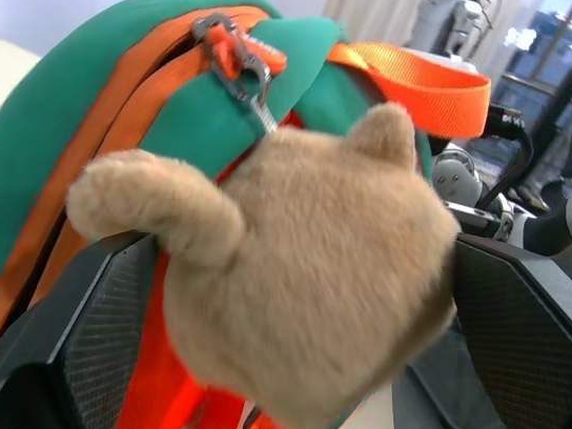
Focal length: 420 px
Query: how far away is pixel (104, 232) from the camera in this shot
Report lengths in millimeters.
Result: about 88 mm
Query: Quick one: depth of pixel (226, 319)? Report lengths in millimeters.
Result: about 90 mm
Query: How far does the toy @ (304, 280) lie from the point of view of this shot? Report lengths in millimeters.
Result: about 88 mm
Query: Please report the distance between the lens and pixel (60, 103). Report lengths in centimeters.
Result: about 12.4 cm
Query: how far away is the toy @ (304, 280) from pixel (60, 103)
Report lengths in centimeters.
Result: about 9.4 cm
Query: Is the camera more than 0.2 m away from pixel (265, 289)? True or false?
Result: false
